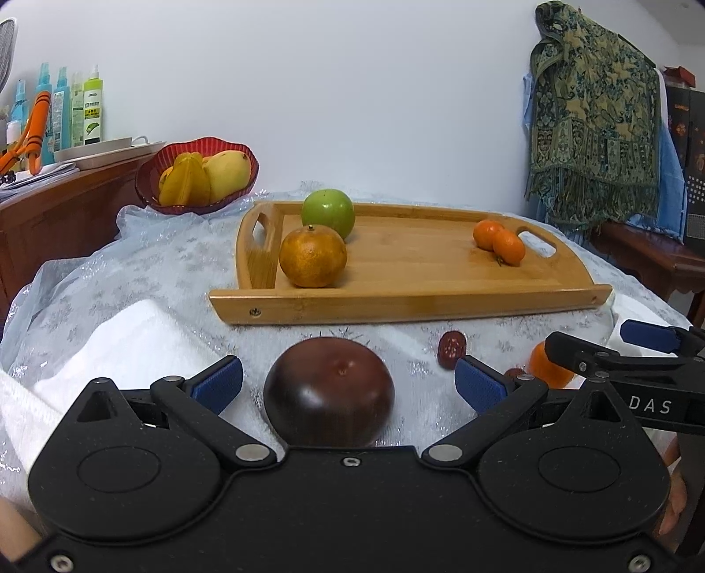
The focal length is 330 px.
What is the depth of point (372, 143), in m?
0.738
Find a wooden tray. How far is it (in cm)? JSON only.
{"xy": [414, 261], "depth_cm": 33.7}
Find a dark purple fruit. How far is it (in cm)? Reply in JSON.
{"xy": [329, 390], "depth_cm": 13.9}
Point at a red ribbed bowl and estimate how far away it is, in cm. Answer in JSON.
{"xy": [150, 172], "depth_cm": 49.2}
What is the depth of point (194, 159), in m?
0.412
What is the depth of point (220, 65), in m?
0.601
